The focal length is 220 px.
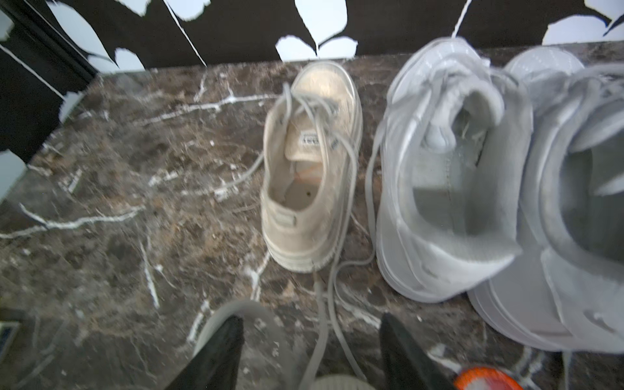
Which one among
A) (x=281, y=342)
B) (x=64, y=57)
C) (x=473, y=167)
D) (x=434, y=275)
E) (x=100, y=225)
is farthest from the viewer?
(x=64, y=57)

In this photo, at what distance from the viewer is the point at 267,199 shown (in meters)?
0.174

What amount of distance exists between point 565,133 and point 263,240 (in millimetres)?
249

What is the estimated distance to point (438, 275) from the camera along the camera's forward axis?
0.411 ft

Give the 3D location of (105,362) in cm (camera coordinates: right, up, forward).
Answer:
(-20.9, -15.6, 22.4)

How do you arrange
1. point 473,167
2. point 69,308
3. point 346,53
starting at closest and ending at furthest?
point 473,167, point 69,308, point 346,53

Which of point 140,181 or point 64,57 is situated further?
point 64,57

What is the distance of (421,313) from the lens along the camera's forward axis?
196 millimetres

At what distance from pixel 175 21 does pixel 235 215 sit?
351mm

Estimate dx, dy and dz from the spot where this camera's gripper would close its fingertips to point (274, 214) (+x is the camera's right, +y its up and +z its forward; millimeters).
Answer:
(-27, 41, 73)

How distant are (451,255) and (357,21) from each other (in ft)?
1.168

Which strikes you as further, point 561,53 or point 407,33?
point 407,33

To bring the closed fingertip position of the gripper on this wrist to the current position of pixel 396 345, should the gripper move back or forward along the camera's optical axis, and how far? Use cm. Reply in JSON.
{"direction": "back", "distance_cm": 1.8}

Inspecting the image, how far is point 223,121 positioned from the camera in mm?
345

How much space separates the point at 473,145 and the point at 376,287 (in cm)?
14.4

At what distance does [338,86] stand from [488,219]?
8.01 inches

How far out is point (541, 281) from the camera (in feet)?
0.398

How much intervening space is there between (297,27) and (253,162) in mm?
226

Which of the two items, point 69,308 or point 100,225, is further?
point 100,225

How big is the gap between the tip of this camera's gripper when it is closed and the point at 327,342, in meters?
0.126

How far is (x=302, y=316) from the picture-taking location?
8.33 inches

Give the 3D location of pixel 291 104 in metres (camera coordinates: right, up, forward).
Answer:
(-0.017, 0.087, 0.213)

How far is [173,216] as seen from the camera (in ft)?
0.940

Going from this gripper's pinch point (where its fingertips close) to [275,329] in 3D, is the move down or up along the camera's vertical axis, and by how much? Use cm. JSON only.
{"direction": "down", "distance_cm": 6.5}

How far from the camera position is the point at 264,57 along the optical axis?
1.314ft

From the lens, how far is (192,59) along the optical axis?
0.427 m

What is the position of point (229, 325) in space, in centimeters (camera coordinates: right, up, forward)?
(-3.0, -4.5, 8.4)
